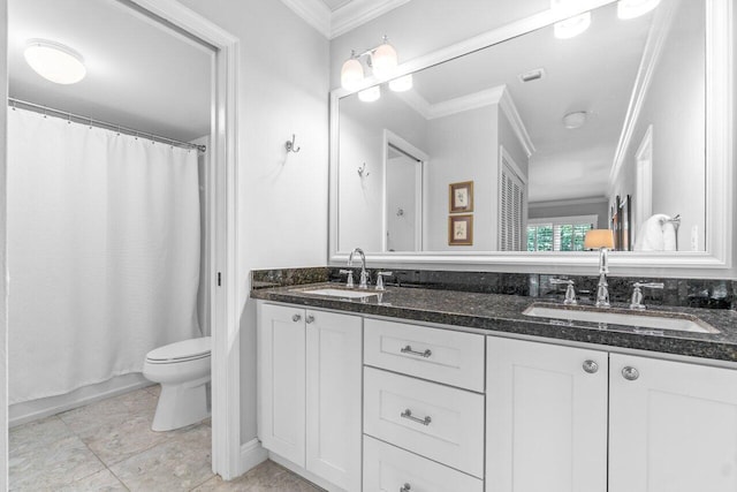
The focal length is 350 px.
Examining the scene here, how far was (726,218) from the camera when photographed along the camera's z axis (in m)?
1.17

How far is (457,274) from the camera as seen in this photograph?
175 centimetres

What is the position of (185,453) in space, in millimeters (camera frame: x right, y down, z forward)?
(-954, 1083, 1835)

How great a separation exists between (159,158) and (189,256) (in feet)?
2.76

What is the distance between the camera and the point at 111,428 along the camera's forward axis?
82.7 inches

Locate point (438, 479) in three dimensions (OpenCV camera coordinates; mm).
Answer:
(229, 767, 1151)

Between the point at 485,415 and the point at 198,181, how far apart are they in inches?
120

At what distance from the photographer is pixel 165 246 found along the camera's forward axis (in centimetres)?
290

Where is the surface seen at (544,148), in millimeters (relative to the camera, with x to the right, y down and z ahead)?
(795, -443, 1589)

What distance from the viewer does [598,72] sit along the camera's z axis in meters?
1.43

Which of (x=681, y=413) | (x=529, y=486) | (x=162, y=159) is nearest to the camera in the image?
(x=681, y=413)

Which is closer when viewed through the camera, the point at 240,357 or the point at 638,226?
the point at 638,226

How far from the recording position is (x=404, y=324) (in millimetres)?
1221

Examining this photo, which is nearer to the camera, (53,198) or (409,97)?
(409,97)

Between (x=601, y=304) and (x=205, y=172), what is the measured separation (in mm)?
3148

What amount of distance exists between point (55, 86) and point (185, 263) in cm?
148

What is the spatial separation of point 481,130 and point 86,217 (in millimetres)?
2667

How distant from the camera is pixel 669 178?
1304 millimetres

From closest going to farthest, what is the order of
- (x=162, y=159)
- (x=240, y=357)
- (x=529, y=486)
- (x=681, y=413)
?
(x=681, y=413), (x=529, y=486), (x=240, y=357), (x=162, y=159)

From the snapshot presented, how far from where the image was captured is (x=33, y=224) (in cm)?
223

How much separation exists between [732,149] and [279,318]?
1.79m

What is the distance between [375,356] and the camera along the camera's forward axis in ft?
4.22

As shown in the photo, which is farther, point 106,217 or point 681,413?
point 106,217
